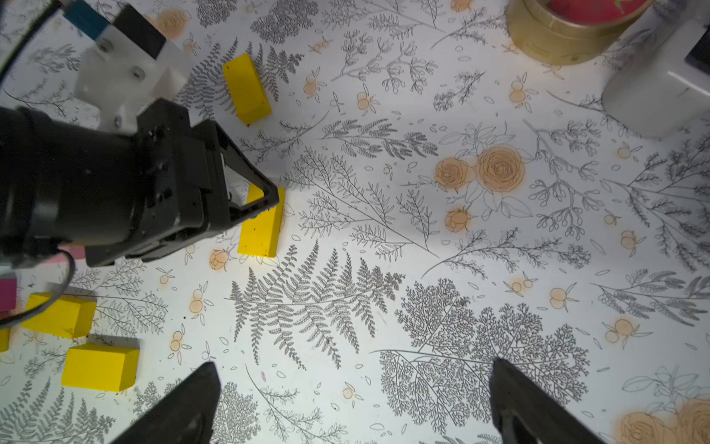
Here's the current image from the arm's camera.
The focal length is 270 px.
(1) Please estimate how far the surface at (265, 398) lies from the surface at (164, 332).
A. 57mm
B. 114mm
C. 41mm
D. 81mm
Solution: B
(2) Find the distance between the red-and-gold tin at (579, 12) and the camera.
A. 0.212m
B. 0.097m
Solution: A
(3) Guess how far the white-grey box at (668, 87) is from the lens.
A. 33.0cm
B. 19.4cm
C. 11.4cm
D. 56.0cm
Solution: B
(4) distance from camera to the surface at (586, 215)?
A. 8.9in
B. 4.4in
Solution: A
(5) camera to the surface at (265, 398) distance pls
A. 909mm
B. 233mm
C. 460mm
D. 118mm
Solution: B
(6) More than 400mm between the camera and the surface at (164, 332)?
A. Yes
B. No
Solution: B
